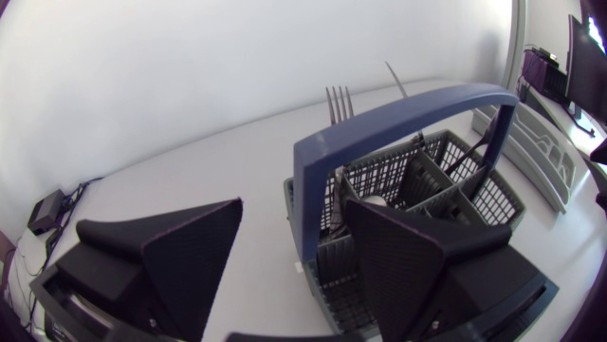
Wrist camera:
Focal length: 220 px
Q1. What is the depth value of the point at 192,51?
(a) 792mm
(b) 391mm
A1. (b) 391mm

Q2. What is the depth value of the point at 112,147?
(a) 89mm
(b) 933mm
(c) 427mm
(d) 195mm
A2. (c) 427mm

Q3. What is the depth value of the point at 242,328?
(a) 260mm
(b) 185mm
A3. (b) 185mm

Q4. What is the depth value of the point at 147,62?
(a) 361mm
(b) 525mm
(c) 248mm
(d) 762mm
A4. (a) 361mm

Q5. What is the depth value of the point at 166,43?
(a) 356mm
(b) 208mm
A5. (a) 356mm

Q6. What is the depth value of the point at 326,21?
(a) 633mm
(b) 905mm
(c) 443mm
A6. (c) 443mm

